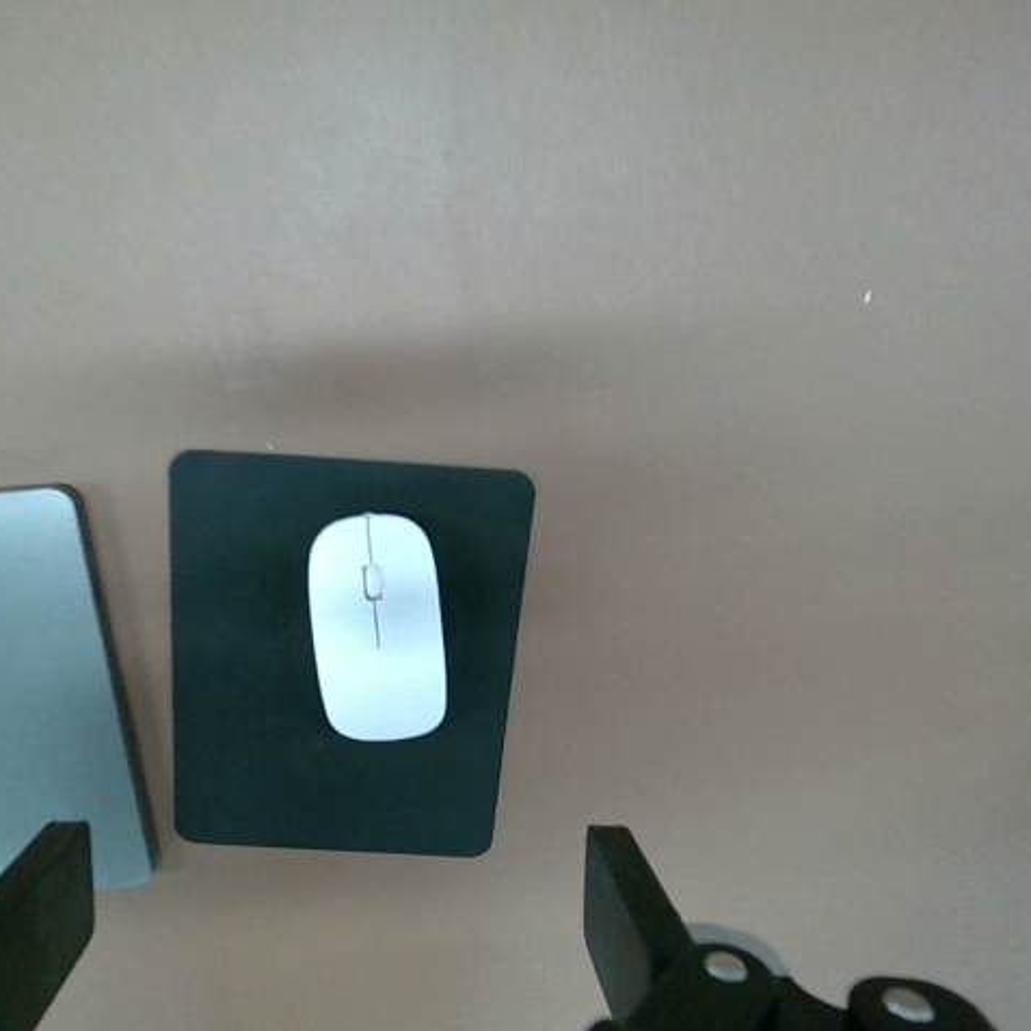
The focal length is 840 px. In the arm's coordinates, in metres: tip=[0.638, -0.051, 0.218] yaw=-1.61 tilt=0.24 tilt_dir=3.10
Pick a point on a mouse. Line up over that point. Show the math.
Mouse: pixel (370, 573)
Spot straight below the gripper: (369, 506)
Error right in the image ≈ 0.000 m
Error up in the image ≈ -0.025 m
Image right, in the arm's axes = (cos(yaw), sin(yaw)) = (cos(-1.61), sin(-1.61)) = (-0.039, -0.999)
Image up, in the arm's axes = (-sin(yaw), cos(yaw)) = (0.999, -0.039)
Move = error right · image right + error up · image up = 0.000 · (-0.039, -0.999) + (-0.025) · (0.999, -0.039) = (-0.025, 0.001) m
New position = tip + move = (0.638, -0.051) + (-0.025, 0.001) = (0.613, -0.050) m
Distance to move = √((-0.025)² + 0.001²) = 0.025 m
Already lined up (within 0.02 m)? 0.025 ≥ 0.02, so no
